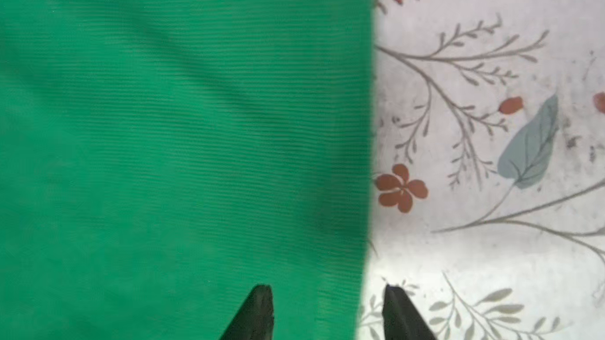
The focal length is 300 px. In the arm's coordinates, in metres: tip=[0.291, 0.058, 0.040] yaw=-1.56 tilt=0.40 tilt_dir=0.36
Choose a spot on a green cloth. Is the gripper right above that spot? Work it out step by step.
Green cloth: pixel (136, 106)
Going straight down, the gripper lands at: (335, 257)
Gap right in the picture ≈ -0.076 m
Gap up in the picture ≈ 0.058 m
Picture right, in the arm's axes = (cos(yaw), sin(yaw)) = (cos(-1.56), sin(-1.56)) = (0.011, -1.000)
Picture up, in the arm's axes = (-sin(yaw), cos(yaw)) = (1.000, 0.011)
Move = gap right × picture right + gap up × picture up = -0.076 × (0.011, -1.000) + 0.058 × (1.000, 0.011) = (0.057, 0.077) m
New position = tip + move = (0.291, 0.058) + (0.057, 0.077) = (0.348, 0.135) m
Distance to move = √(0.057² + 0.077²) = 0.096 m
Lined up (within 0.02 m)? 0.096 ≥ 0.02, so no
